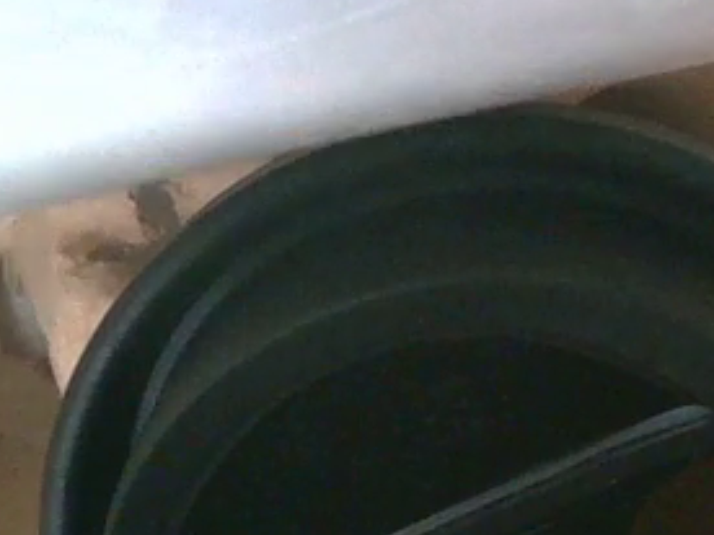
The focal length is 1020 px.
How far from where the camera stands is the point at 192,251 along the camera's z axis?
0.096 metres

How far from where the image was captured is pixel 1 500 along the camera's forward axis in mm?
217

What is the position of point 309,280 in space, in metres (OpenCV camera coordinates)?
(-0.004, 0.001, 0.084)

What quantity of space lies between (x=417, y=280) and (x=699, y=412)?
0.025m

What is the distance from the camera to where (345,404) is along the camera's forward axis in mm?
83

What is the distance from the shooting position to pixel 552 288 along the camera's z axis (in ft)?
0.251

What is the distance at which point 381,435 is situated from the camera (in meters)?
0.084

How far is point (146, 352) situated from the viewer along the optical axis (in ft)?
0.327

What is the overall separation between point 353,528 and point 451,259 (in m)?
0.025

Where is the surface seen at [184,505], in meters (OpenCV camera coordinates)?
(-0.014, 0.019, 0.084)

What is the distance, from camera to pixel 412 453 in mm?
84

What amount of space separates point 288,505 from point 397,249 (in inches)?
0.91

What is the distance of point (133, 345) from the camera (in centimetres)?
9.9

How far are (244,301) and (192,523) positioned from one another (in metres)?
0.019

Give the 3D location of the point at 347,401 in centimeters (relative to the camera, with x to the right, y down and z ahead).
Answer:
(-0.1, 1.1, 8.3)

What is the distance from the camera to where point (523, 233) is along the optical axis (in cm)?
8.3
